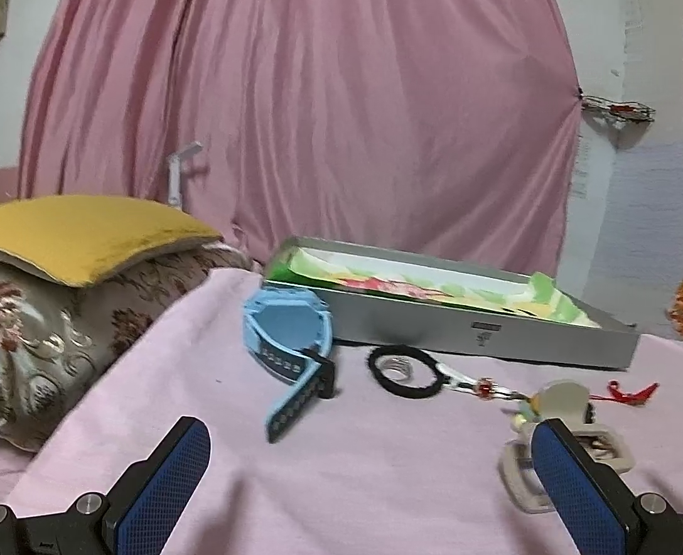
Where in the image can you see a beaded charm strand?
(493, 389)

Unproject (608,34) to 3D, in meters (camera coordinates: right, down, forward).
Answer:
(1.157, -1.148, 1.171)

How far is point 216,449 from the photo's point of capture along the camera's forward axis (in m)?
0.15

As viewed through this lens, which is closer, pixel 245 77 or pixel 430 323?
pixel 430 323

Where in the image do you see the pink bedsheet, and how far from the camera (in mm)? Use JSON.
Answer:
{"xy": [352, 533], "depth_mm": 115}

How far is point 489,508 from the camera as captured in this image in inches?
5.20

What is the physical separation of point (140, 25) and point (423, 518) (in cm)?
177.4

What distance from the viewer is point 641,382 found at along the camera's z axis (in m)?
0.27

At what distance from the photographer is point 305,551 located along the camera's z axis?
0.10 meters

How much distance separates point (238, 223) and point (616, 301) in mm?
1525

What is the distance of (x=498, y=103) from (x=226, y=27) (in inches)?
42.84

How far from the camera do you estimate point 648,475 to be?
14.8cm

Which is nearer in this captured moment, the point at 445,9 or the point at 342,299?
the point at 342,299

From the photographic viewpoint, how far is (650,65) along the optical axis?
3.411 feet

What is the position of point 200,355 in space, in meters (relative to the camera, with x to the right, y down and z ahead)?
(-0.088, 0.046, 0.224)

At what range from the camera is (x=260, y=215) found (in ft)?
4.75

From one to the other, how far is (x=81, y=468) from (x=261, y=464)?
0.257 feet

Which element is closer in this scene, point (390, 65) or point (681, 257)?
point (681, 257)

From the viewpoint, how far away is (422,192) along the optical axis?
139.4cm
